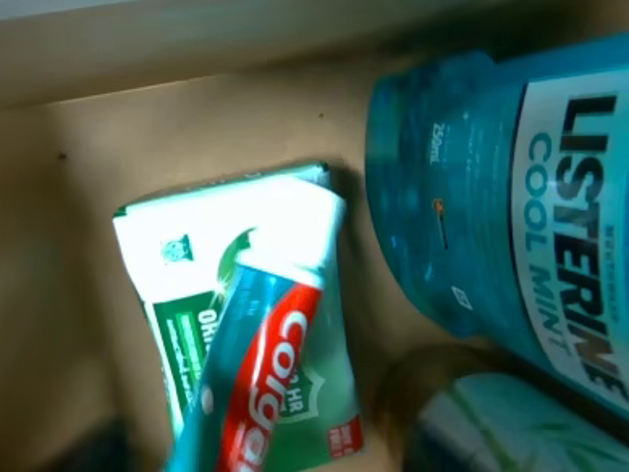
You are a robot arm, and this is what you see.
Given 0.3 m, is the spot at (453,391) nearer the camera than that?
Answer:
yep
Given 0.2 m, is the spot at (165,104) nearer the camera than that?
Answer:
yep
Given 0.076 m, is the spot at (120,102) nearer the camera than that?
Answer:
nope
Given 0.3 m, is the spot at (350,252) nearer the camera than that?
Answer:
yep
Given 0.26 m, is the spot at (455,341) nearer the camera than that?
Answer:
yep
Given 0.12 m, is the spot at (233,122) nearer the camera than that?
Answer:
nope
